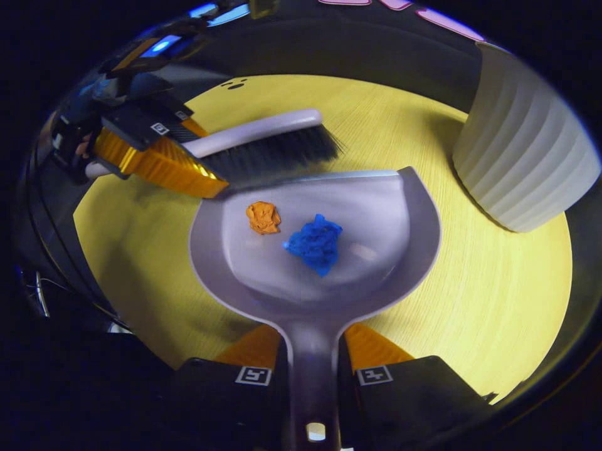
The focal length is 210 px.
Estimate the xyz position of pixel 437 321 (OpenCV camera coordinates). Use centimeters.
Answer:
(11.0, 8.8, 11.7)

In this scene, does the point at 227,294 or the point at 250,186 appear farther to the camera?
the point at 250,186

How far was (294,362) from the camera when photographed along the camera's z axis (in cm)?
7.8

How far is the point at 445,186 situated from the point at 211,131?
367mm

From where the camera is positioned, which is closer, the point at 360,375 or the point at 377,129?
the point at 360,375

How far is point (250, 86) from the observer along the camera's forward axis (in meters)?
0.400

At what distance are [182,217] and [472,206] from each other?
333mm

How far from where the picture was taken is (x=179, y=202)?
219 mm

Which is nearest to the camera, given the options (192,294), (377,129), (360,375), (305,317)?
(360,375)

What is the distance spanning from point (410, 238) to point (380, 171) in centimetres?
7.0

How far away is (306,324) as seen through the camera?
10.4cm

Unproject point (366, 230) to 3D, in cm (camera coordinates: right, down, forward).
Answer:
(5.0, 0.4, 14.8)

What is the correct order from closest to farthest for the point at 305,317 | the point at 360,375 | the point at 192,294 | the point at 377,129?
the point at 360,375 → the point at 305,317 → the point at 192,294 → the point at 377,129

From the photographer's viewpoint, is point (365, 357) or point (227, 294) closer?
point (365, 357)

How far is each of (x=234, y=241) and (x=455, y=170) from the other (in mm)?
268

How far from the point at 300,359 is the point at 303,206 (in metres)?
0.127

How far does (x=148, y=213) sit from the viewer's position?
221mm

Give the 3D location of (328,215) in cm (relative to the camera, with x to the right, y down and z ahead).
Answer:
(2.2, -0.9, 15.8)

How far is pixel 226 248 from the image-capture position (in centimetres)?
16.2

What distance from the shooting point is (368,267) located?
5.35 inches

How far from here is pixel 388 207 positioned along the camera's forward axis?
0.150 meters

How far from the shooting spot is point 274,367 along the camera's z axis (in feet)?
0.221

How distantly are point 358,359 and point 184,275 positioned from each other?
0.175 meters
